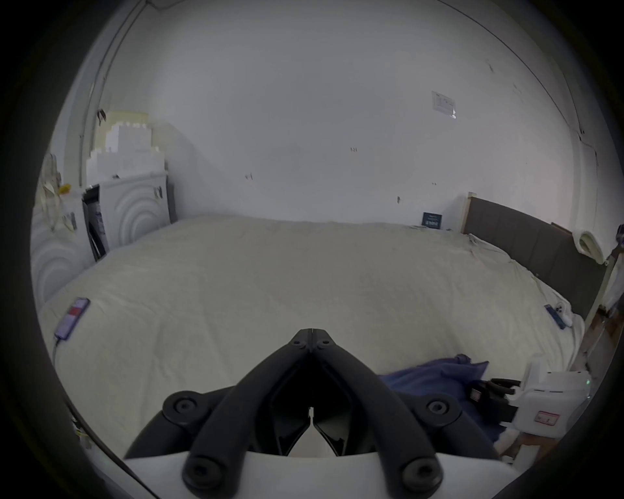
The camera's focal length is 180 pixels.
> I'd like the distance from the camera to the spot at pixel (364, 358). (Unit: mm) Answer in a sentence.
The estimated depth of the spot at pixel (364, 358) from the camera is 275 millimeters.
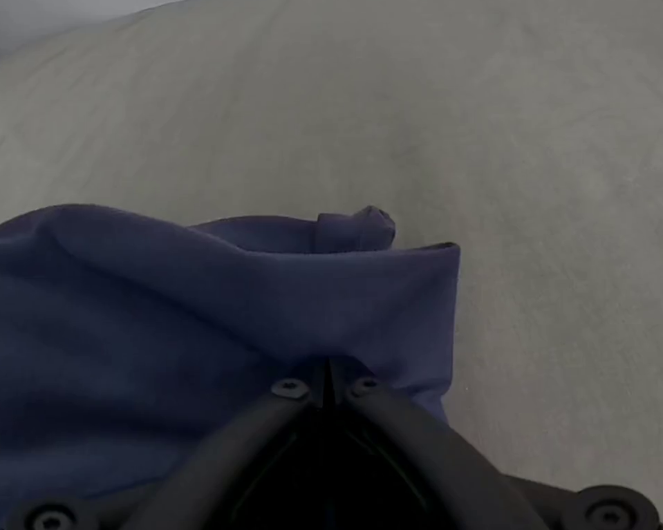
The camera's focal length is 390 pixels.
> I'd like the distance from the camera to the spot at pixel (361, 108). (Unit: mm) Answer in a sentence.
The estimated depth of the spot at pixel (361, 108) from the camera is 246 millimeters.
